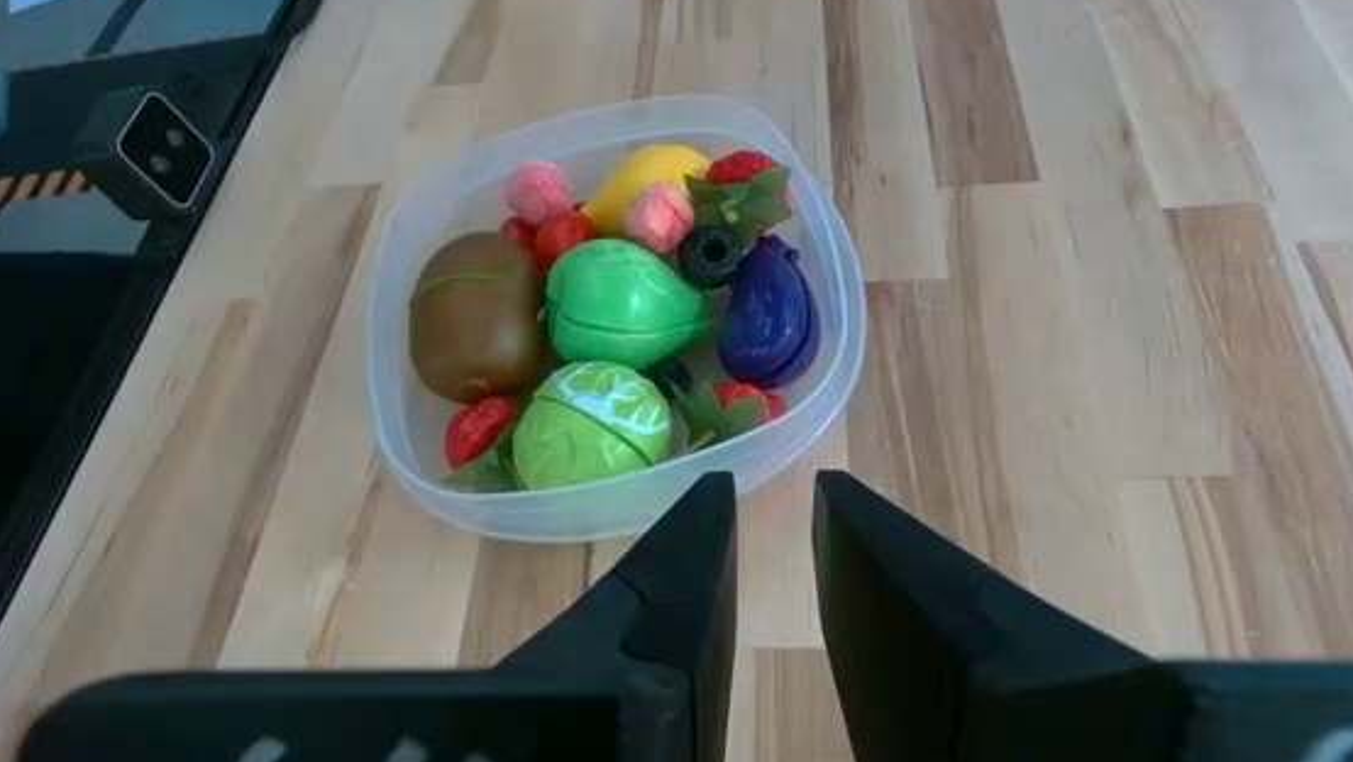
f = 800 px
(1) Checking: how far is the toy produce at column 592, row 435 from my camera right now?
[1] 25.2 cm
[2] 36.5 cm
Solution: 1
(2) Checking: how far is the smooth purple eggplant at column 768, row 343 from my camera right now?
[1] 164.5 cm
[2] 50.0 cm
[3] 27.6 cm
[4] 90.7 cm
Solution: 3
(3) The smooth purple eggplant at column 768, row 343: how long?
[1] 11.6 cm
[2] 25.1 cm
[3] 5.3 cm
Solution: 3
(4) open gripper how much for the smooth purple eggplant at column 768, row 343?
Solution: 3.2 cm
(5) Can I get the width of the toy produce at column 592, row 435?
[1] 0.6 cm
[2] 2.5 cm
[3] 5.2 cm
[4] 1.3 cm
Solution: 3
